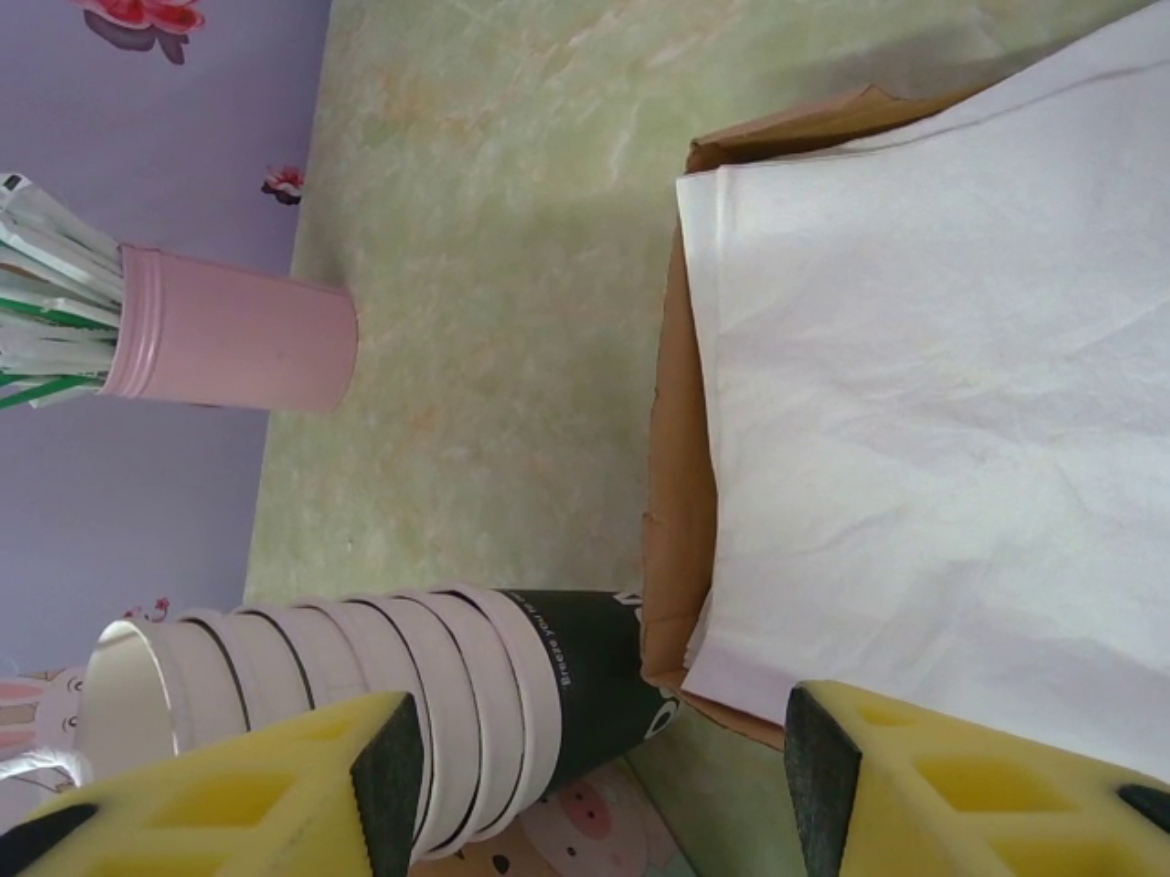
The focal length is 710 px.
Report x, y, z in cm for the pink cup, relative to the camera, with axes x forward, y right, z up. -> (47.2, -25.2, 7.1)
